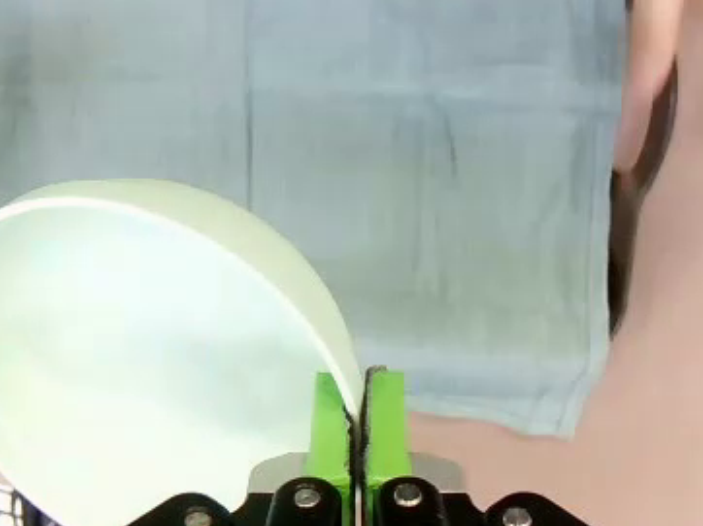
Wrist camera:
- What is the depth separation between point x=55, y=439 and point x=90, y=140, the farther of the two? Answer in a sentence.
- Behind point x=55, y=439, at a greater camera distance, sits point x=90, y=140, by 8.7 inches.
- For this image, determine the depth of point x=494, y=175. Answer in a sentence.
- The distance between the lens and point x=494, y=175 is 14.3 inches.
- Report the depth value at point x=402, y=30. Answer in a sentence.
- Point x=402, y=30 lies at roughly 13.9 inches from the camera.
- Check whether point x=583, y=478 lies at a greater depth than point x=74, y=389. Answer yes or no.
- Yes.
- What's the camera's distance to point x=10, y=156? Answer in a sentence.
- The range from the camera to point x=10, y=156 is 15.8 inches.
